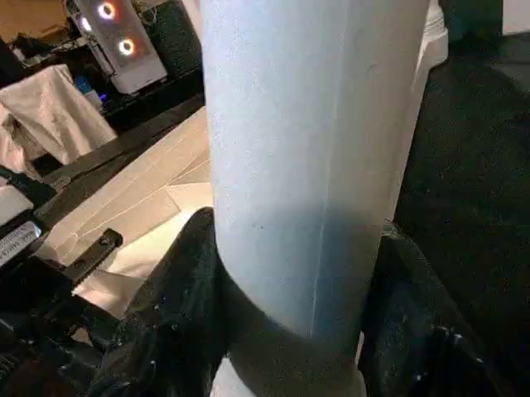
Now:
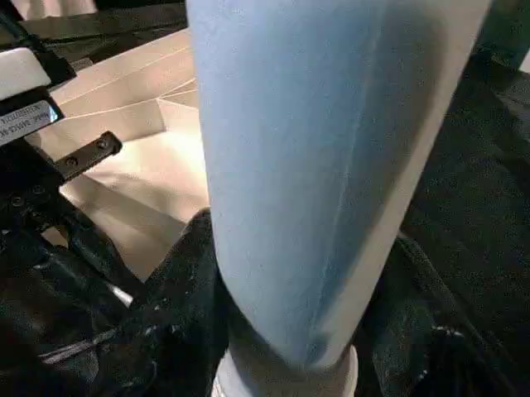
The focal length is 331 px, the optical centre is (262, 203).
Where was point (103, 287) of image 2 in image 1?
hidden
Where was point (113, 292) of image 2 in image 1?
hidden
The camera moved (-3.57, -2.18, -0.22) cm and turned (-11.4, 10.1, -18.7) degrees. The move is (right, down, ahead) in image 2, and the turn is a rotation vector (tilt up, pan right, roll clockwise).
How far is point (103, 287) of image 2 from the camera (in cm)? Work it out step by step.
Same point in image 1: hidden, so can't triangulate
Depth ≈ 17.0 cm
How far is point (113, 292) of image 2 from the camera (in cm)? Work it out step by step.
Same point in image 1: hidden, so can't triangulate
Depth ≈ 17.0 cm
